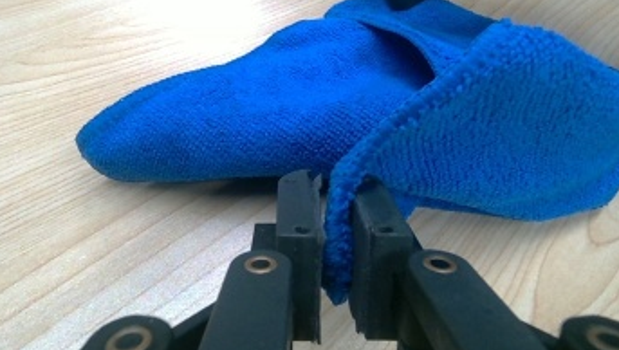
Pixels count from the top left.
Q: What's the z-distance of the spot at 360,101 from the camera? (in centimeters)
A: Around 13.3cm.
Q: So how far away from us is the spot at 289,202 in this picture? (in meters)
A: Roughly 0.091m.
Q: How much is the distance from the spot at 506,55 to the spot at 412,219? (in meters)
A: My estimate is 0.084m.
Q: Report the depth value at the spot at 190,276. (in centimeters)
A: 13.8cm.
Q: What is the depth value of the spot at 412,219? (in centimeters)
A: The camera is 16.5cm from the spot at 412,219.
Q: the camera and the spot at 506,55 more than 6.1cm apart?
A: Yes
